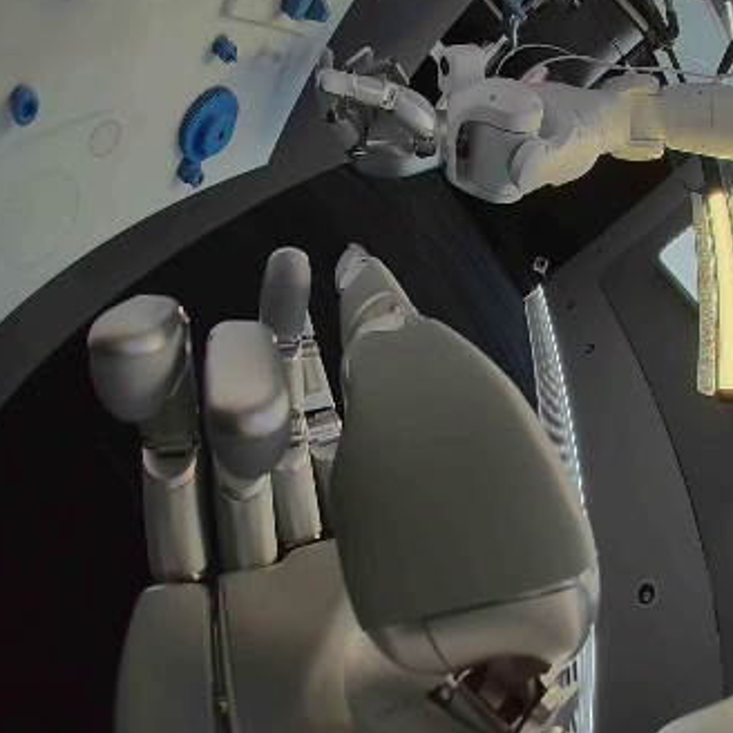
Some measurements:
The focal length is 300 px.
What's the depth of the spot at pixel column 515, row 298 in this frame? 8.5 feet
Give the 3D distance separating the spot at pixel column 515, row 298 and the spot at pixel column 633, row 284. 3.6 feet
What's the camera's distance to the spot at pixel column 233, row 191? 1.2 feet
Pick the nearer of the spot at pixel column 626, row 197 and the spot at pixel column 633, row 284. The spot at pixel column 633, row 284
If you stretched a string from the spot at pixel column 626, row 197 straight to the spot at pixel column 195, row 159, how long would it be? 11.6 feet
Compare the depth of the spot at pixel column 242, row 130 and the spot at pixel column 195, row 159. Which is farther? The spot at pixel column 242, row 130
